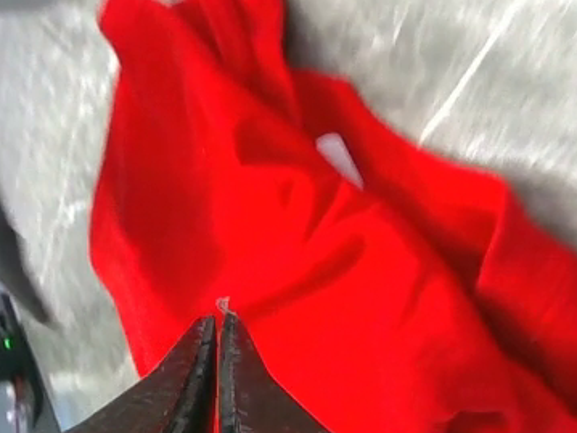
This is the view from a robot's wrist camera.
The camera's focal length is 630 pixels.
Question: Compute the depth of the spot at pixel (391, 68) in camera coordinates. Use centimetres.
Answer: About 20.9 centimetres

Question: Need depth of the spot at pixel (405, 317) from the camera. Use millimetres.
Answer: About 164 millimetres

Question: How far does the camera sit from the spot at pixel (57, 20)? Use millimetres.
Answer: About 520 millimetres

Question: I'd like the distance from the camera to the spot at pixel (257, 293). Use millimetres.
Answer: About 224 millimetres

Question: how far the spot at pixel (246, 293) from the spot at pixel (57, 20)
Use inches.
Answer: About 15.3 inches

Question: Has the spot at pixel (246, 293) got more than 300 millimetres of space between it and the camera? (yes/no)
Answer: No

